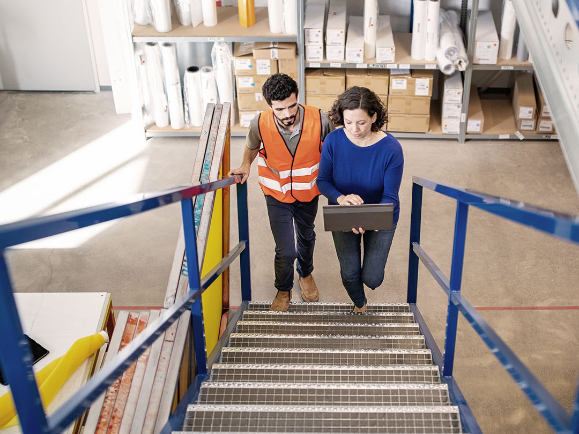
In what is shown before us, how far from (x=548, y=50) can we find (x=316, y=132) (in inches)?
59.0

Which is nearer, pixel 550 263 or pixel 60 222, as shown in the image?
pixel 60 222

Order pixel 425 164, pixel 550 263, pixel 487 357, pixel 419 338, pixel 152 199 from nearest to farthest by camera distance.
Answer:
pixel 152 199 → pixel 419 338 → pixel 487 357 → pixel 550 263 → pixel 425 164

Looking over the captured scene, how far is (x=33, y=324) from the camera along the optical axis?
11.2 ft

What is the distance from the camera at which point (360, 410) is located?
95.1 inches

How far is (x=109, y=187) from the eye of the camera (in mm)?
6012

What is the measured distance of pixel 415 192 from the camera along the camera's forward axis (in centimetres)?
358

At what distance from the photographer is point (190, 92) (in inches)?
257

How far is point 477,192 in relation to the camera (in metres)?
2.11

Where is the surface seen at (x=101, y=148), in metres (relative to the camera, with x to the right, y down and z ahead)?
(-1.97, -0.72, 6.70)

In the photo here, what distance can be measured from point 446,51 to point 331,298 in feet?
9.20

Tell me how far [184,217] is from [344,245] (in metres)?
1.19

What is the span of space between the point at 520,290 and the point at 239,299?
2090 mm

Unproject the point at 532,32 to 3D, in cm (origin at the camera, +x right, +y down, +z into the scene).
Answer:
(93, -70, 234)

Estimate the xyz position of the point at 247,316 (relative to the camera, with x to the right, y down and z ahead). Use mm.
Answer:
(-253, 602, 3815)

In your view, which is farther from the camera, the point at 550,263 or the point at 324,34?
the point at 324,34

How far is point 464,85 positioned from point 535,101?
82 centimetres

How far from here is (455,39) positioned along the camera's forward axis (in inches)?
238

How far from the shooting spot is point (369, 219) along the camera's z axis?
300 centimetres

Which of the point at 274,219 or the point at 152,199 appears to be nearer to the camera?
the point at 152,199

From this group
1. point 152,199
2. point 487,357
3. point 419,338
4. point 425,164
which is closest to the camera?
point 152,199

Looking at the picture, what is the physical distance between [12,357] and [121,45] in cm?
623

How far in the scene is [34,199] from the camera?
5.86 m
